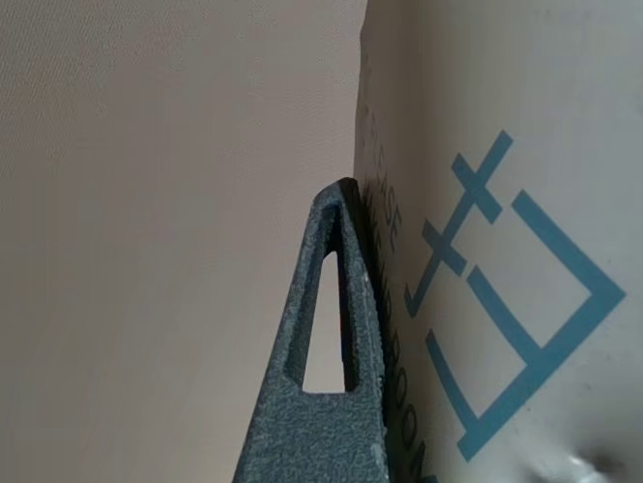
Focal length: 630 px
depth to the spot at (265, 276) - 48.5 centimeters.
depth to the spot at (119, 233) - 40.6 centimeters.
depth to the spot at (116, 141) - 35.4 centimeters.
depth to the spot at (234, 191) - 41.1 centimeters.
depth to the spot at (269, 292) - 50.3 centimeters.
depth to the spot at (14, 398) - 50.0 centimeters.
